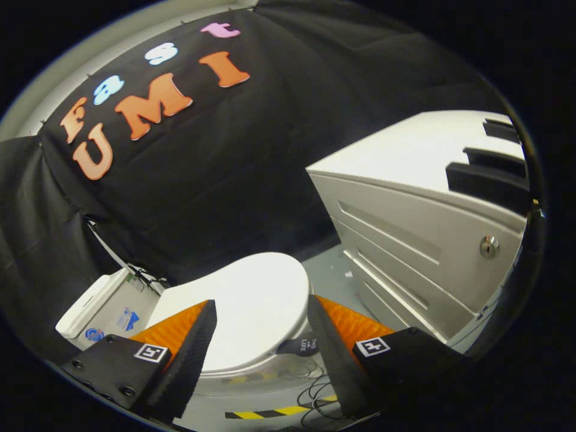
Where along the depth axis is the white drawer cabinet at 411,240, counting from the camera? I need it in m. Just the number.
0.214
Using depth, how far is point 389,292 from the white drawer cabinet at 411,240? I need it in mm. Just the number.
201
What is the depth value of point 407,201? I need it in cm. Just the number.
18.6
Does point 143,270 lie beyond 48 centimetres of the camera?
yes
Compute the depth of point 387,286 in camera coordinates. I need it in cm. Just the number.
35.8
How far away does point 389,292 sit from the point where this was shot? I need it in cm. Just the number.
34.3
